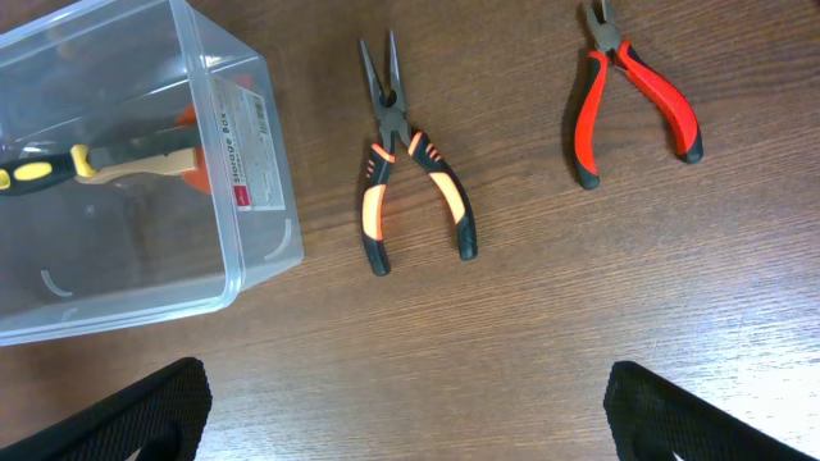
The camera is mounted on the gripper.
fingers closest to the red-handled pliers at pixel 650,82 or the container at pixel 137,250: the red-handled pliers
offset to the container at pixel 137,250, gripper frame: left by 23.7 cm, down by 9.6 cm and forward by 24.8 cm
